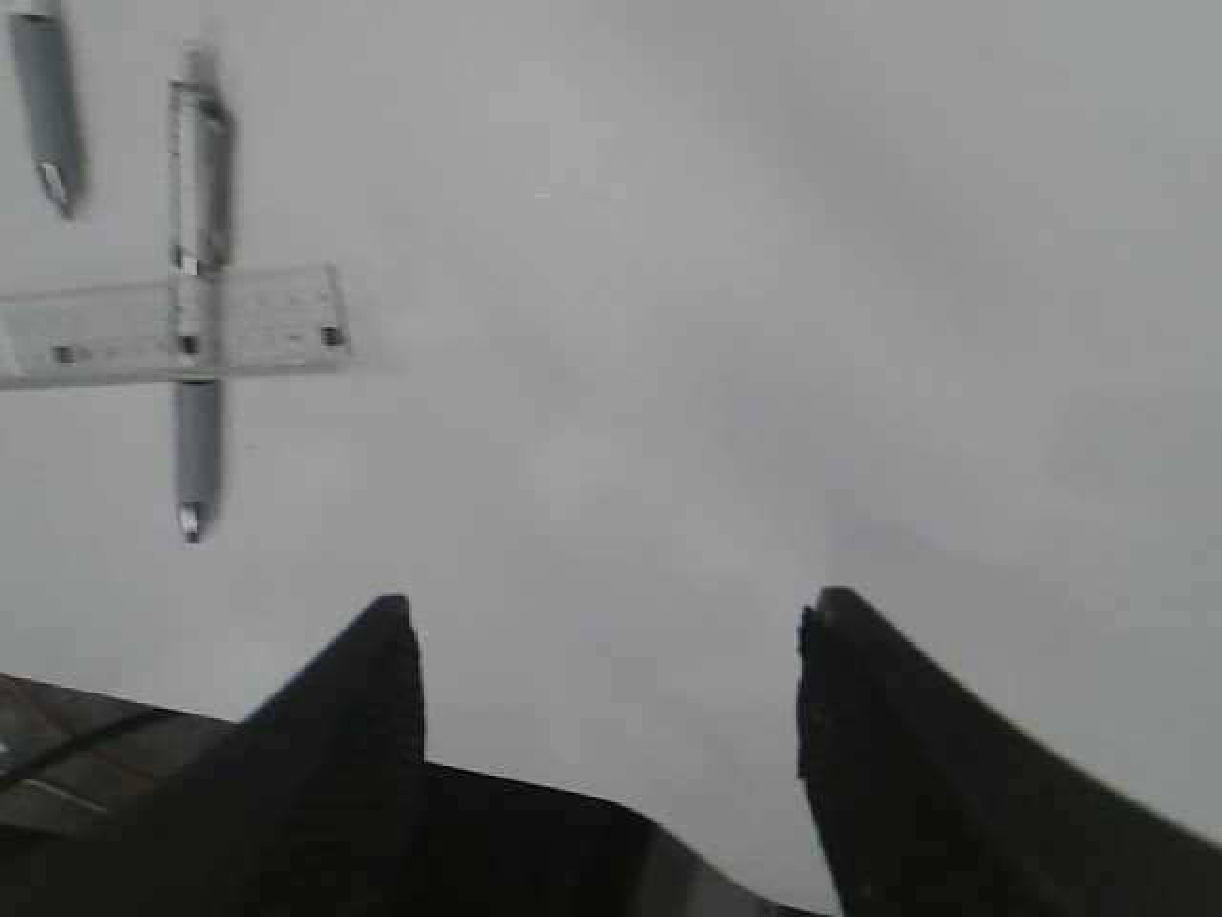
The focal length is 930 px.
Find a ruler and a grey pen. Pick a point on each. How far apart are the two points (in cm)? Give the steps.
Ruler: pixel (281, 323), depth ≈ 27.2 cm
Grey pen: pixel (41, 48), depth ≈ 26.6 cm
Difference in the image plane ≈ 10.1 cm
Depth difference = 27.2 − 26.6 = 0.6 cm
Distance = √(difference in the image plane² + depth difference²) = √(10.1² + 0.6²) = 10.1 cm
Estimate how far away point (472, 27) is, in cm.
24.7
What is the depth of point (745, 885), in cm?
29.5
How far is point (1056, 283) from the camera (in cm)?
23.1
